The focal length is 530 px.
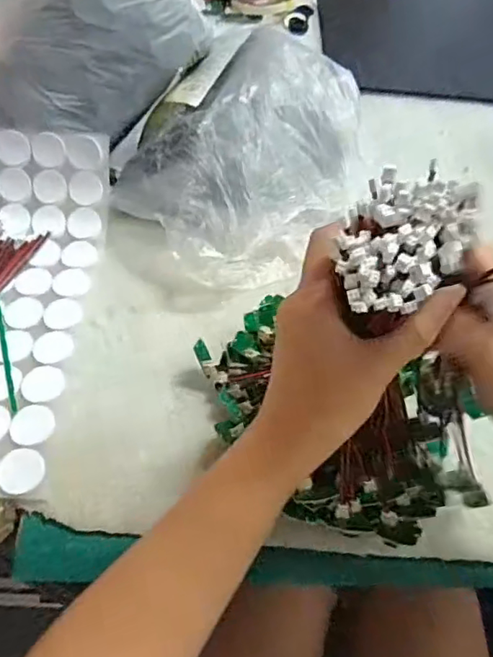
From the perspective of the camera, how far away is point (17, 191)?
45.2 cm

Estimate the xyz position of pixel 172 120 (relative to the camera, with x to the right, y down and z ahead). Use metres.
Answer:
(-0.067, -0.188, 0.471)

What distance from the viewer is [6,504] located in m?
0.345

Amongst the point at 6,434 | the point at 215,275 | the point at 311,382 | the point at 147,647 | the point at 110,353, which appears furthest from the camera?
the point at 215,275

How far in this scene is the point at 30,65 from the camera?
0.437 m

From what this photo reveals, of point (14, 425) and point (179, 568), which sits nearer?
point (179, 568)

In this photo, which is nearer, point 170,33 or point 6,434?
point 6,434

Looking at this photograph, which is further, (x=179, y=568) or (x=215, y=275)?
(x=215, y=275)

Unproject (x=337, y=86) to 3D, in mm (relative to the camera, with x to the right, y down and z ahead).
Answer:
(83, -219, 480)

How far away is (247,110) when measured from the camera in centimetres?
45.2

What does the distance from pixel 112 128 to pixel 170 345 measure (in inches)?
8.16

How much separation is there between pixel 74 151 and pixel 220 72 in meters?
0.156

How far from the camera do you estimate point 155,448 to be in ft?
1.217

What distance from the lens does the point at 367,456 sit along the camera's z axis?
35.3 cm

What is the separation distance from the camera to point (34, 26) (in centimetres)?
43.1

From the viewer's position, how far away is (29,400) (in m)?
0.371

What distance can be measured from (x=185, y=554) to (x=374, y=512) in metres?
0.120

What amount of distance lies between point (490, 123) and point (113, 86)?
41.7 centimetres

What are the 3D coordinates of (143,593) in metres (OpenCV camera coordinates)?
(-0.056, 0.144, 0.297)

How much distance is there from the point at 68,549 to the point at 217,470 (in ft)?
0.390

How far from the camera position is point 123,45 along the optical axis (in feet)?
1.440

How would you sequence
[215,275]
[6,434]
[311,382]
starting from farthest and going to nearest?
[215,275]
[6,434]
[311,382]

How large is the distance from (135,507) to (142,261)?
0.201m
